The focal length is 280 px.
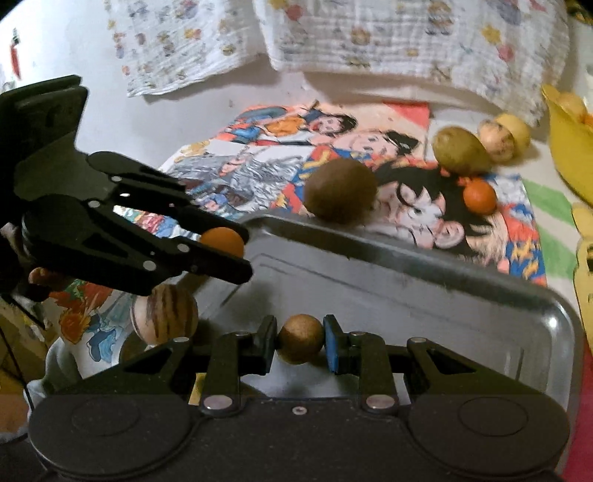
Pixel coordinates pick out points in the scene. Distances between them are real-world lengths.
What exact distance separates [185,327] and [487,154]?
332mm

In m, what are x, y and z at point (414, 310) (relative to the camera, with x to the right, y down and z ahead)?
(0.075, 0.036, 0.168)

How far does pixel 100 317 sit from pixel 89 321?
0.019 meters

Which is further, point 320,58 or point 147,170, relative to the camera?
point 320,58

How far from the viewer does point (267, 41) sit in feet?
1.077

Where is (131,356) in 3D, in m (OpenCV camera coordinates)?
(-0.133, 0.080, 0.179)

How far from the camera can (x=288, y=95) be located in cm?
46.8

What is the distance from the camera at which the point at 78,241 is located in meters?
0.102

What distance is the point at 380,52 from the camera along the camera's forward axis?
313mm

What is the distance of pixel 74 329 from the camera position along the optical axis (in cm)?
21.8

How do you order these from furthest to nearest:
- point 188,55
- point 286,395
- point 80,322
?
point 188,55
point 80,322
point 286,395

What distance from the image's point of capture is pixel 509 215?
206 millimetres

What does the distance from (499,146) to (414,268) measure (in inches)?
8.29

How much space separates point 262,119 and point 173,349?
1.553 feet

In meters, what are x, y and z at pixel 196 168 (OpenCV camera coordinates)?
(-0.151, -0.128, 0.373)

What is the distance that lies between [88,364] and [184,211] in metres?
0.170

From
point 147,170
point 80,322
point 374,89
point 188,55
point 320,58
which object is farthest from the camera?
point 188,55

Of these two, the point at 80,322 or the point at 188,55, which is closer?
the point at 80,322

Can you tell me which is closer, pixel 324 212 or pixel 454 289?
pixel 454 289

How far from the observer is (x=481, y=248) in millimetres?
193

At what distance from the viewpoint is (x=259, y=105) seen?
509 millimetres

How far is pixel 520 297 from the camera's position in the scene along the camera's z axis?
14.0 centimetres

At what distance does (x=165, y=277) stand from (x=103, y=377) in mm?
80
